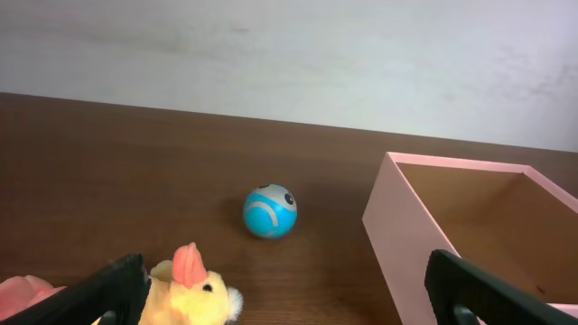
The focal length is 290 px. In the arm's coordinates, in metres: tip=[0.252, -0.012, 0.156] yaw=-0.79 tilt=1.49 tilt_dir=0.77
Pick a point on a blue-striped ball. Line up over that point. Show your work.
Blue-striped ball: pixel (269, 210)
Where the gripper would land: below the picture
Gap right in the picture ~ -0.004 m
Gap up in the picture ~ 0.168 m
Picture right, in the arm's axes = (cos(yaw), sin(yaw)) = (cos(-0.79), sin(-0.79)) = (0.704, -0.710)
Picture up, in the arm's axes = (-sin(yaw), cos(yaw)) = (0.710, 0.704)
Move = gap right * picture right + gap up * picture up = -0.004 * (0.704, -0.710) + 0.168 * (0.710, 0.704) = (0.116, 0.121) m
Target = tip + move = (0.252, -0.012) + (0.116, 0.121) = (0.368, 0.109) m
Length of the move = sqrt(0.116**2 + 0.121**2) = 0.168 m
Lined up before the move (within 0.02 m)? 0.168 >= 0.02, so no
